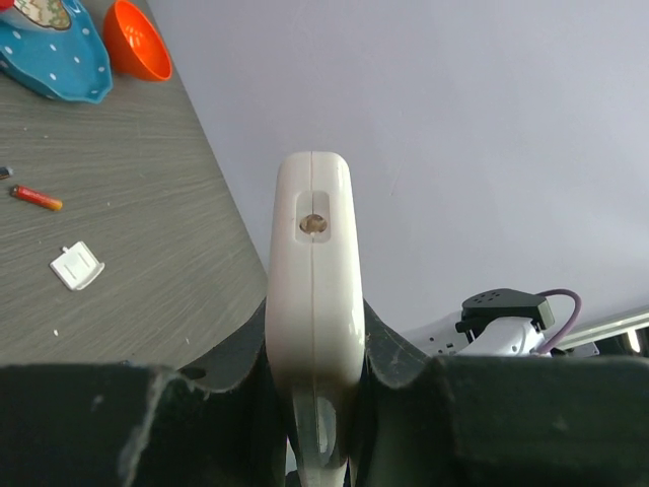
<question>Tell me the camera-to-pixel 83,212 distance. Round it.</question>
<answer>42 centimetres.</answer>
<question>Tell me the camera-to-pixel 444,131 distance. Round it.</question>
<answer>78 centimetres.</answer>
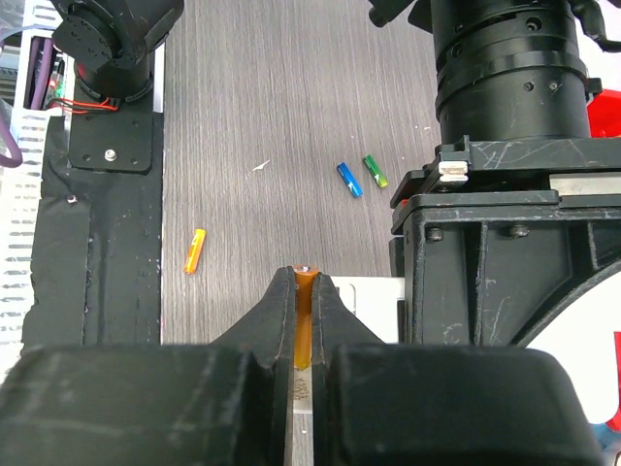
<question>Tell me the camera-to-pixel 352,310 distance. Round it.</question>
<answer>15 centimetres.</answer>
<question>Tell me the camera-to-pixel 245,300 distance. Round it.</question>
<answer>37 centimetres.</answer>
